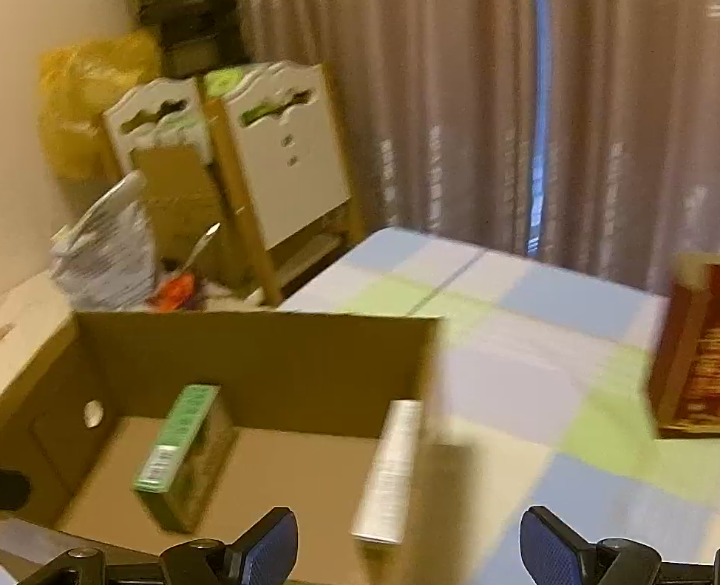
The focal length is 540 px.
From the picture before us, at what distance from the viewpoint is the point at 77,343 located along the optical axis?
0.461m

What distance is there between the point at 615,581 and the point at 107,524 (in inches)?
17.71

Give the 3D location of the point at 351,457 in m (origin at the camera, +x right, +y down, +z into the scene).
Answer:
(-0.008, 0.137, 0.447)

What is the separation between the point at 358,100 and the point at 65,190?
97.1cm

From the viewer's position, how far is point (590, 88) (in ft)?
4.334

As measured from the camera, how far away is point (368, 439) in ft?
1.514

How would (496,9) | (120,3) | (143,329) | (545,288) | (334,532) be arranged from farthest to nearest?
(120,3) → (496,9) → (545,288) → (143,329) → (334,532)

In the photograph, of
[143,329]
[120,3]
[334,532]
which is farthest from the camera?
[120,3]

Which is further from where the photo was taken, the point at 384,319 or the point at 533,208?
the point at 533,208

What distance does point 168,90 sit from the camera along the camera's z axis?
1464mm

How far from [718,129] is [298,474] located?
4.297 feet

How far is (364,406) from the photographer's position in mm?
442

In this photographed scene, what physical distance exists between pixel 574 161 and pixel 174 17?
1381 mm

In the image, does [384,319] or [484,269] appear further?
[484,269]

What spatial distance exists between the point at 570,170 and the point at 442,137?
0.397 m

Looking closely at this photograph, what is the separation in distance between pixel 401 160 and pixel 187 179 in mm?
773

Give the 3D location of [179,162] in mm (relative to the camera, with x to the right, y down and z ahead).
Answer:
(-407, -304, 1183)

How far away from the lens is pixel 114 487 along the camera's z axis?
17.44 inches

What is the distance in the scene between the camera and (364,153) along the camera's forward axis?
1810 mm

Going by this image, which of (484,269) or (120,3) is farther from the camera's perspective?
(120,3)

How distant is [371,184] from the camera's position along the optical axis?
1.856 meters

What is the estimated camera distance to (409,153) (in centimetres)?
171.5

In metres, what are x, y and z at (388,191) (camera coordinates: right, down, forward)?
(0.091, -0.339, 1.832)
